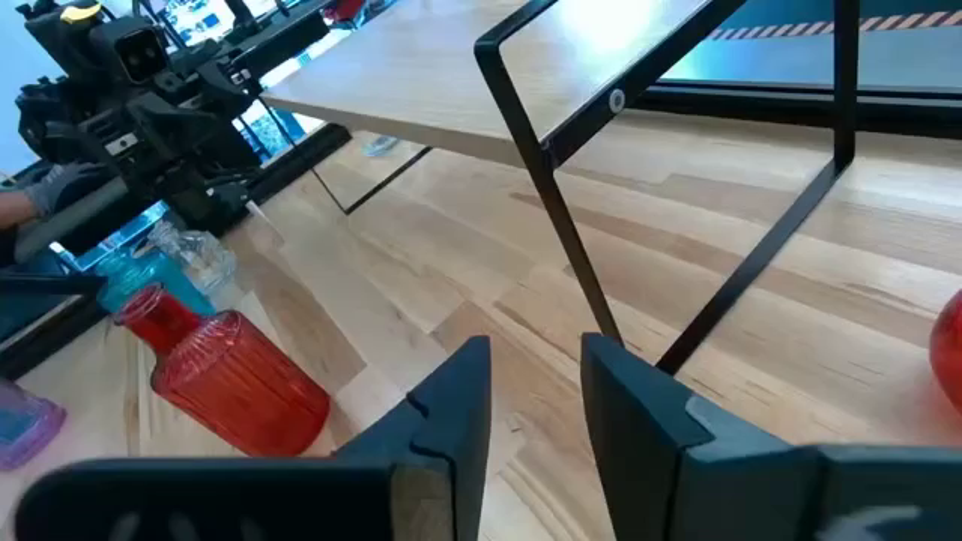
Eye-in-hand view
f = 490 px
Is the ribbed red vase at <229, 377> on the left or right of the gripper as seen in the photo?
left
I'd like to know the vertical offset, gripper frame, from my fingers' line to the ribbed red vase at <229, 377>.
9.5 cm down
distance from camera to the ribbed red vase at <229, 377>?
27.0 cm
